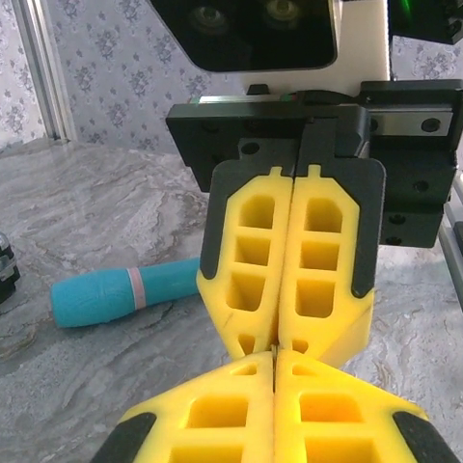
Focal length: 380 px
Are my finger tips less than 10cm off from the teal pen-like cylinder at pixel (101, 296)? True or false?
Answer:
False
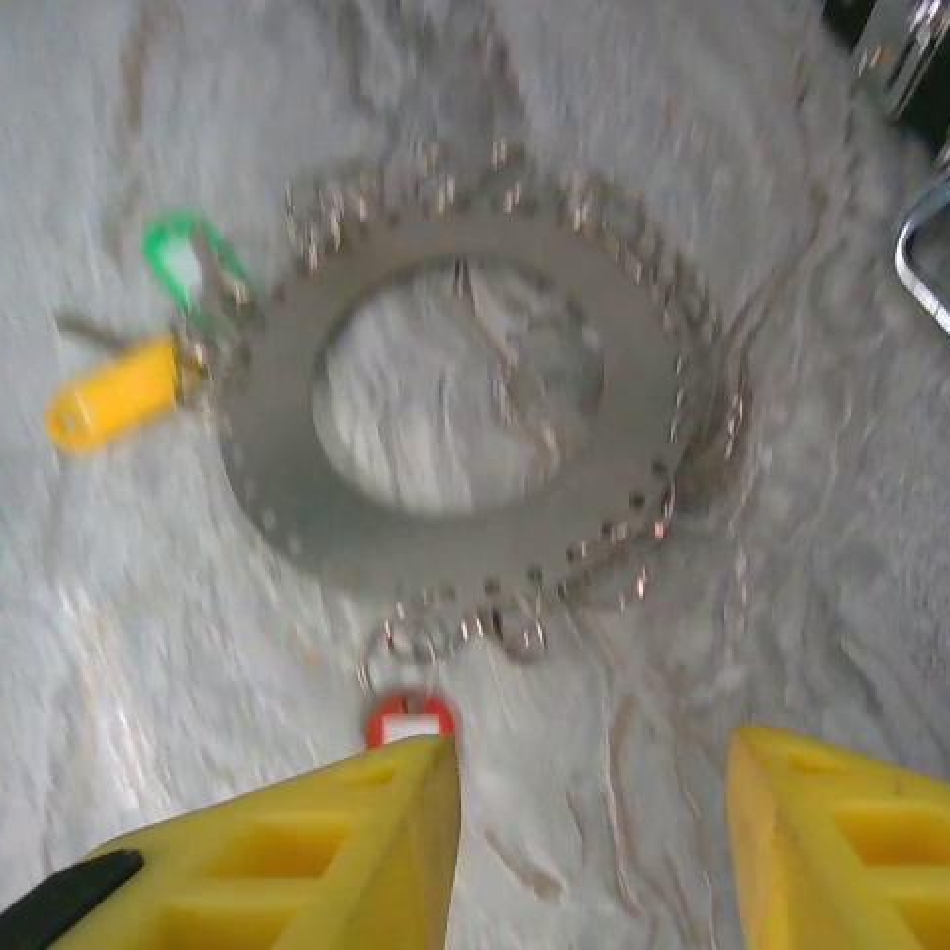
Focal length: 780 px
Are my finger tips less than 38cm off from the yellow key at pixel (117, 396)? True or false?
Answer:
True
